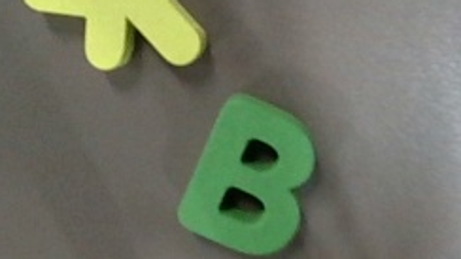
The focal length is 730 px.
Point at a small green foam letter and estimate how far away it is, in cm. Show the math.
Position in the image: (240, 205)
Endpoints: (227, 245), (283, 113)
Apparent span = sqrt((283 - 227)^2 + (245 - 113)^2) = 143 px
Actual span: about 3.1 cm
Depth = focal length * actual span / apparent span = 730 * 3.1 / 143 = 15.8 cm
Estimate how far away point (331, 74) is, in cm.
15.4
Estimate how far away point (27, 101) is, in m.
0.158
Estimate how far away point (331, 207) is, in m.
0.162
